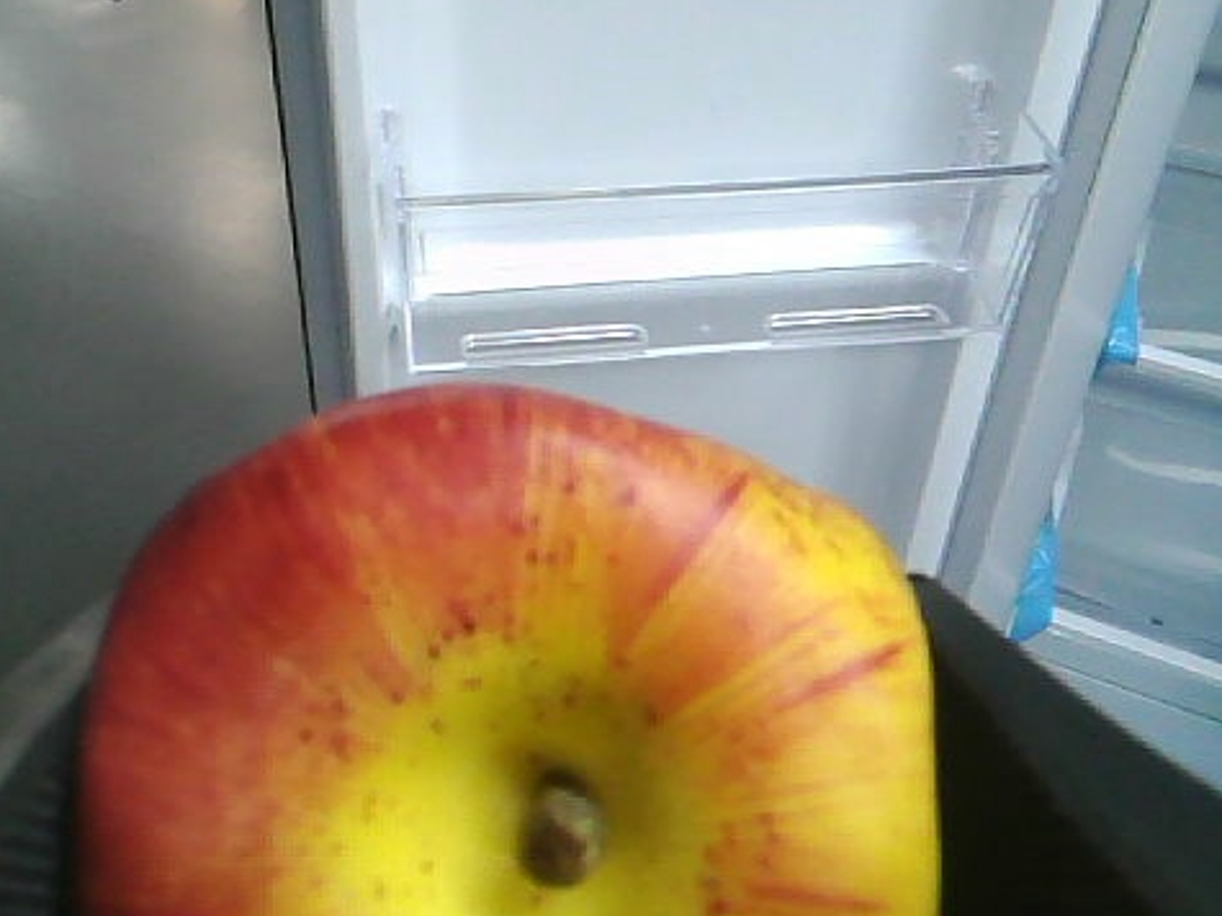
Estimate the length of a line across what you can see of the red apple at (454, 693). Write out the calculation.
Physical size ~ 6.0 cm
Edge pixels: (91, 693), (932, 693)
Apparent size = 932 - 91 = 841 px
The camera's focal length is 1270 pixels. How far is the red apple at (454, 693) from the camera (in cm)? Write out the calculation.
Depth = focal length * physical size / apparent size = 1270 * 6.0 / 841 = 9.1 cm
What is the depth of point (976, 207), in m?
0.568
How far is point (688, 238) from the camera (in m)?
0.597
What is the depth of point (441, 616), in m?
0.088
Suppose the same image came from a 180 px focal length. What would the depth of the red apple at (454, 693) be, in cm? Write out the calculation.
Depth = focal length * physical size / apparent size = 180 * 6.0 / 841 = 1.3 cm
